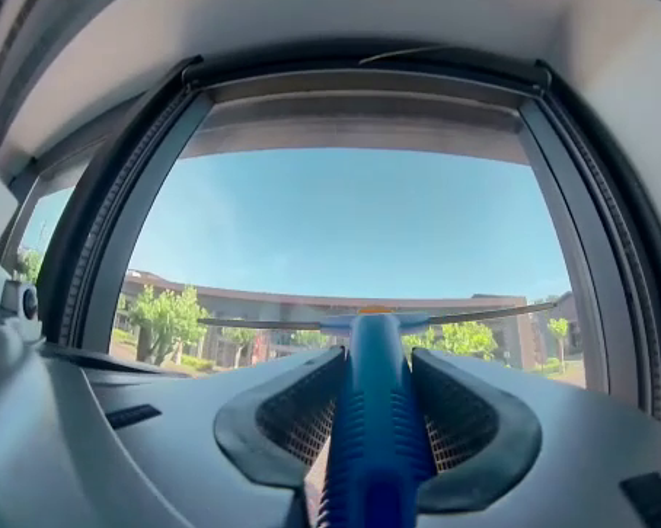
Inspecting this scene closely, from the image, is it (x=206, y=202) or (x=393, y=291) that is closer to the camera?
(x=393, y=291)

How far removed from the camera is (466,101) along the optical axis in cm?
37.2

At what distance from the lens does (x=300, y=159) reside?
0.501 meters

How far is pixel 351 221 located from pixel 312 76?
0.333m

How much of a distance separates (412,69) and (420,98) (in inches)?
5.01

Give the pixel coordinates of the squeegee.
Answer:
(373, 437)

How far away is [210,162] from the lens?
0.545m

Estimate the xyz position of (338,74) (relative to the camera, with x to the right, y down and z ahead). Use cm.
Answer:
(-0.1, -39.6, 37.1)

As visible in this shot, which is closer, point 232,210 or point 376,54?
point 376,54

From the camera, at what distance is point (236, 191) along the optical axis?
51.6 cm

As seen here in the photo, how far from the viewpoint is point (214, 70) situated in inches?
14.42

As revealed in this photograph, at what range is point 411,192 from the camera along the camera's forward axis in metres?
0.425

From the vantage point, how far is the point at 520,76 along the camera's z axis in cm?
24.5

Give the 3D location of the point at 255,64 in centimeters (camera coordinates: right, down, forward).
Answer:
(-17.5, -39.7, 34.9)

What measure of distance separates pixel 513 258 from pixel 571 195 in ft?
0.528

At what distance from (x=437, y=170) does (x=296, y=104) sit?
390 mm

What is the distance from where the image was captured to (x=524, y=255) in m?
0.328
